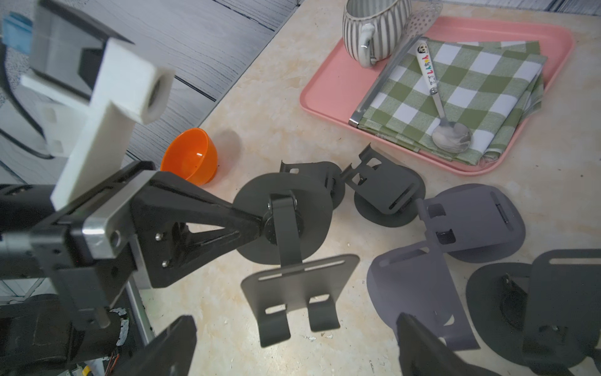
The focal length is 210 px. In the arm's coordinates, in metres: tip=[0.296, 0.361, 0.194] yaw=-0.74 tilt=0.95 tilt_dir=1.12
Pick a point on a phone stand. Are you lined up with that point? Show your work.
Phone stand: at (299, 283)
Where the gripper would land if lowered straight down: (354, 310)
Error right in the picture ≈ -0.007 m
Error up in the picture ≈ 0.017 m
Picture right, in the arm's axes = (cos(yaw), sin(yaw)) = (cos(-0.74), sin(-0.74)) = (0.738, -0.674)
Picture up, in the arm's axes = (-sin(yaw), cos(yaw)) = (0.674, 0.738)
Move = error right · picture right + error up · picture up = -0.007 · (0.738, -0.674) + 0.017 · (0.674, 0.738) = (0.006, 0.017) m
Goal = tip + move = (0.296, 0.361) + (0.006, 0.017) = (0.302, 0.378) m
Length of the move = √(0.006² + 0.017²) = 0.018 m
Lined up (within 0.02 m)? 0.018 < 0.02, so yes
